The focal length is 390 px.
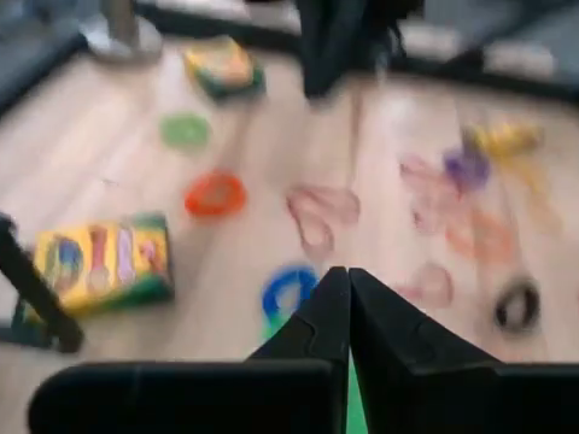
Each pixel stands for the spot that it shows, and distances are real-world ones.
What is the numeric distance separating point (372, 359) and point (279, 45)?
58.9 cm

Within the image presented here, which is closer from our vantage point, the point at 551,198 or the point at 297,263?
the point at 297,263

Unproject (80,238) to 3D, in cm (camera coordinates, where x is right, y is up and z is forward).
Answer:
(-16.6, -1.7, 31.9)

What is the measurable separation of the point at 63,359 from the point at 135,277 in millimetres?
72

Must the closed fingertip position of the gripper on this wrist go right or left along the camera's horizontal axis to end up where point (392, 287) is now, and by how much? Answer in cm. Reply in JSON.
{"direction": "right", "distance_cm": 7.4}

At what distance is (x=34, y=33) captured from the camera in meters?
2.23

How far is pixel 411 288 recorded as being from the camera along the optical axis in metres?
0.34

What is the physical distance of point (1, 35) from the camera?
85.95 inches

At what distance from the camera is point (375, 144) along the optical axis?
470mm

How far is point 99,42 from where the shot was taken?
21.03 inches

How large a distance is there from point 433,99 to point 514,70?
16.2 cm

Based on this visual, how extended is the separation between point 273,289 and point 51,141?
0.985ft

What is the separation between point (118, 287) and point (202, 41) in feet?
1.46

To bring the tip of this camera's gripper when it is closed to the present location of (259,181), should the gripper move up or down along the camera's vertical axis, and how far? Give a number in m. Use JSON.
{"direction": "up", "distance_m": 0.057}

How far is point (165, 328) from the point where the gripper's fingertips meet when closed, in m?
0.23

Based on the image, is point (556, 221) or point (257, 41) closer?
point (556, 221)

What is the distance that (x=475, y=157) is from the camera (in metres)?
0.47

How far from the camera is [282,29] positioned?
0.61 metres

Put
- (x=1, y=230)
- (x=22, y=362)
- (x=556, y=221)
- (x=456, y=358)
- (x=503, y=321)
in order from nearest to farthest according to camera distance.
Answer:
1. (x=456, y=358)
2. (x=1, y=230)
3. (x=22, y=362)
4. (x=503, y=321)
5. (x=556, y=221)

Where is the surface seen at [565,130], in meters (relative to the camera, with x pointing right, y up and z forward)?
(0.387, 0.121, 0.523)

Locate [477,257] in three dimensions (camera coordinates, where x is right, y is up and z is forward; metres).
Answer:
(0.181, -0.039, 0.365)

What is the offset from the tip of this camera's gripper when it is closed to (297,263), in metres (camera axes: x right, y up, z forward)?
(-0.009, -0.021, 0.239)

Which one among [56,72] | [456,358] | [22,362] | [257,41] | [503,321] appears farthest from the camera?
[257,41]

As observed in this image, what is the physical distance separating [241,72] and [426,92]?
26.8 centimetres

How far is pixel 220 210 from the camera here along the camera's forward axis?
383mm

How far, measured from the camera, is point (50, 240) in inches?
12.45
